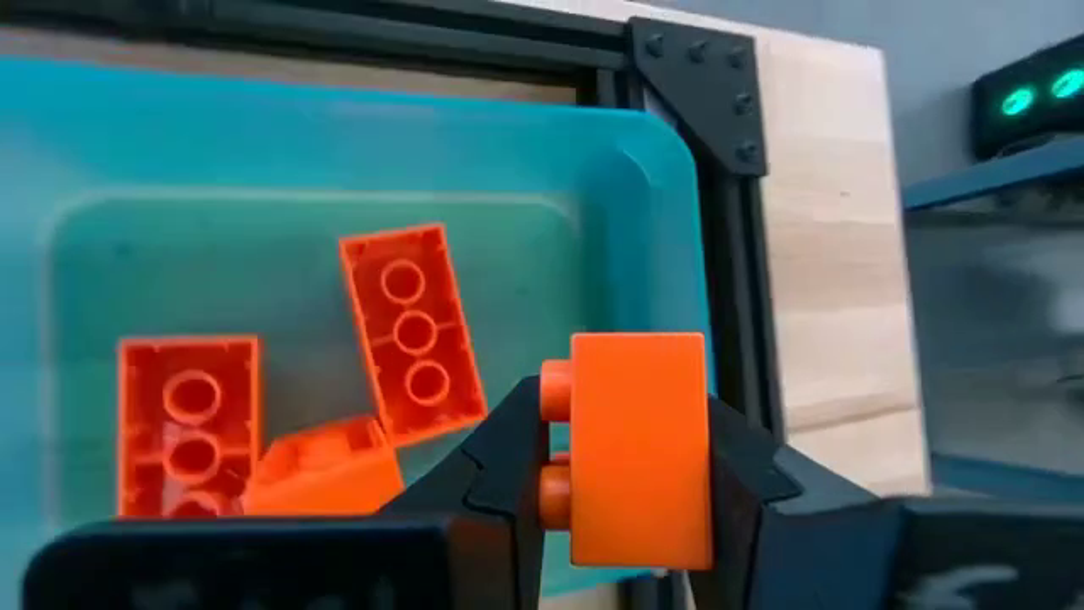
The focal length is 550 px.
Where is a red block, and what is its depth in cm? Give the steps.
Pixel: (397, 261)
Edge pixels: (389, 233), (437, 434)
Size in pixels = √((437 − 389)² + (434 − 233)²) = 207 px
True size ≈ 6.2 cm
Distance from the camera = focal length × true size / size in pixels = 550 × 6.2 / 207 = 16.5 cm
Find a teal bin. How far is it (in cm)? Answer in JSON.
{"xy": [190, 183], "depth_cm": 17.3}
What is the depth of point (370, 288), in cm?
16.6
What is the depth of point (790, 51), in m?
0.279
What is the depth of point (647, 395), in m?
0.080
